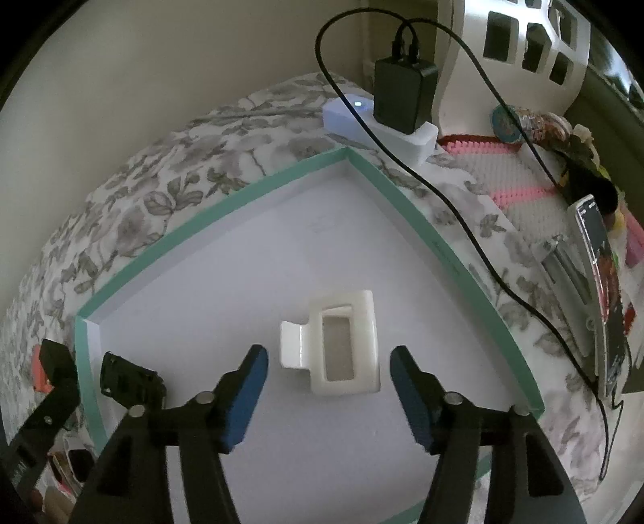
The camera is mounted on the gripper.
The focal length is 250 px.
> For the white power strip seen at column 378, row 125 and the black toy car seen at column 131, row 381, which is farther from the camera?
[A] the black toy car [B] the white power strip
B
> What depth would a depth sensor at the camera report for pixel column 229, row 90?
[A] 64.1 centimetres [B] 44.5 centimetres [C] 30.9 centimetres
C
> Which is nearer in depth, pixel column 299, row 294 or pixel column 306, row 397?
[A] pixel column 306, row 397 [B] pixel column 299, row 294
A
> I'm trying to figure out how much farther back pixel column 285, row 369 is than pixel column 346, row 344. Any idea?
[A] 1.2 centimetres [B] 2.2 centimetres
B
> Estimate the distance from the camera to pixel column 319, row 320.
[A] 12.1 centimetres [B] 20.3 centimetres
A
> Measure the straight-line distance from pixel column 285, row 369 to pixel column 481, row 195.
[A] 21.4 centimetres [B] 34.7 centimetres
A
> Distance between pixel column 319, row 320 and the black toy car seen at column 131, row 381 please
[A] 5.0 centimetres [B] 3.0 centimetres [C] 13.4 centimetres [D] 8.2 centimetres
C
